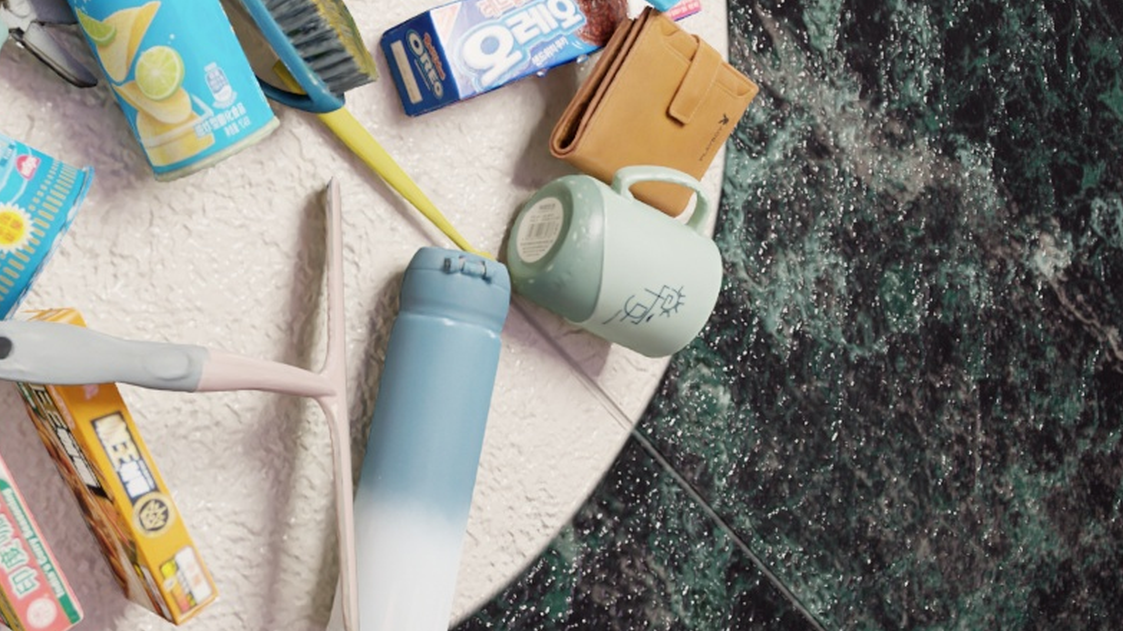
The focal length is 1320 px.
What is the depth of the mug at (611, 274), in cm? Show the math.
Endpoints: (504, 262), (722, 262)
Real size ≈ 13.0 cm
Apparent size = 722 − 504 = 218 px
Distance from the camera = focal length × real size / apparent size = 1320 × 13.0 / 218 = 78.7 cm
